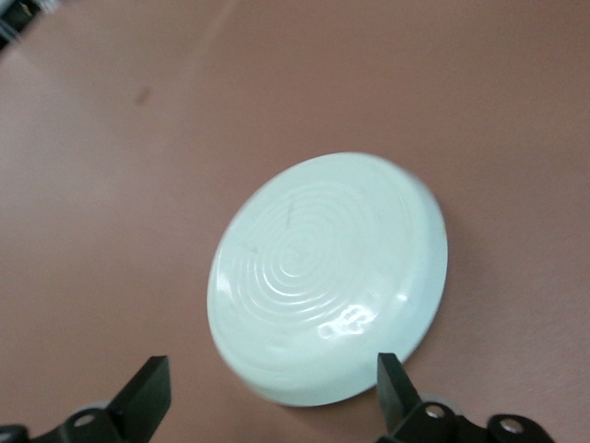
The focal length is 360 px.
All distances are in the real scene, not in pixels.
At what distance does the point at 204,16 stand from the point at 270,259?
0.45 meters

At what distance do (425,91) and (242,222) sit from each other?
0.603 ft

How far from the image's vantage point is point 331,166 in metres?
0.27

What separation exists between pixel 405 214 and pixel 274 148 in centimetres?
16.5

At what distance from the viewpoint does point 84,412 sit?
0.10 meters

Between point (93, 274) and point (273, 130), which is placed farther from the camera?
point (93, 274)

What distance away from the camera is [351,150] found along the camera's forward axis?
0.30 meters

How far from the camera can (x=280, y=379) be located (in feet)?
0.69

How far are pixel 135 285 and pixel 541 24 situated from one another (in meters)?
0.41

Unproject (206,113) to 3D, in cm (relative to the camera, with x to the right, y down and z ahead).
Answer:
(-10.8, -13.2, 41.8)

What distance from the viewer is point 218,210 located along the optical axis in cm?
33.9

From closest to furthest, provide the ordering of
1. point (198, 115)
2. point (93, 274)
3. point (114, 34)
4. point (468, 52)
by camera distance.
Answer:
point (468, 52) → point (93, 274) → point (198, 115) → point (114, 34)

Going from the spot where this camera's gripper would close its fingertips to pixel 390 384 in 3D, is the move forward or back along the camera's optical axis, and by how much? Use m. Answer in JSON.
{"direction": "back", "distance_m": 0.038}

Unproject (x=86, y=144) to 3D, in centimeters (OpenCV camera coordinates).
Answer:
(-31.3, -12.0, 52.3)

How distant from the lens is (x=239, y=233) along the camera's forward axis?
0.29m

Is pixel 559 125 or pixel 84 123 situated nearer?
pixel 559 125

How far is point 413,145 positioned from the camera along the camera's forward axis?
0.901 ft

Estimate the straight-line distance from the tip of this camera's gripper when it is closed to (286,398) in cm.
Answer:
6.2

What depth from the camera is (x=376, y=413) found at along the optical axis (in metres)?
0.21

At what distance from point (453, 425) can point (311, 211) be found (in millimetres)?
181

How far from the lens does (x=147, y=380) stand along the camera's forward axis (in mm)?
129

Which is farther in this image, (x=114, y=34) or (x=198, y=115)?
(x=114, y=34)

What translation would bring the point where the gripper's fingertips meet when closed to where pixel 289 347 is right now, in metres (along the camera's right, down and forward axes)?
(0.005, 0.012, 0.053)

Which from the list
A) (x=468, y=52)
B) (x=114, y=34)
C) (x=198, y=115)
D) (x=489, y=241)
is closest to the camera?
(x=489, y=241)

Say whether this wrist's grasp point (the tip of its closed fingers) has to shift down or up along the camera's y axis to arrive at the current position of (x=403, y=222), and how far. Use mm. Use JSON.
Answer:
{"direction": "up", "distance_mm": 64}

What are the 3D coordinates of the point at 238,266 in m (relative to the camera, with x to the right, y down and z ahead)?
(-0.046, 0.031, 0.274)

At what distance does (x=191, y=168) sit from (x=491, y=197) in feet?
0.95
